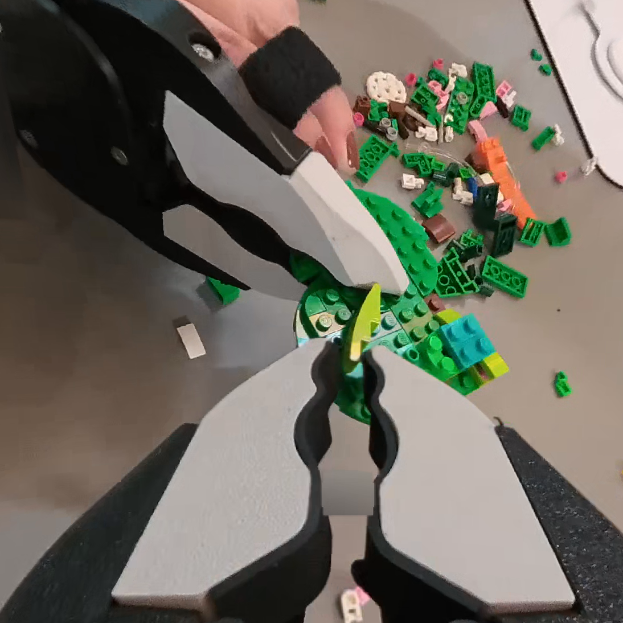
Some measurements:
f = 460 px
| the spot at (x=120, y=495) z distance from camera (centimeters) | 7.7 |
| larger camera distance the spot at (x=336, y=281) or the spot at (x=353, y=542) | spot at (x=353, y=542) |
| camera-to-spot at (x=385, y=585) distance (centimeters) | 6.5 |
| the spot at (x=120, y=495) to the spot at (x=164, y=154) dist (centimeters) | 12.6 |
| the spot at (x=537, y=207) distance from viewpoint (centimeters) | 32.9 |
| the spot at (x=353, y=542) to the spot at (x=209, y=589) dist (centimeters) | 16.9 |
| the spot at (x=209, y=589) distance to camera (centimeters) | 6.0 |
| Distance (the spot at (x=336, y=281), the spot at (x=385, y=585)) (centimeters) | 11.2 |
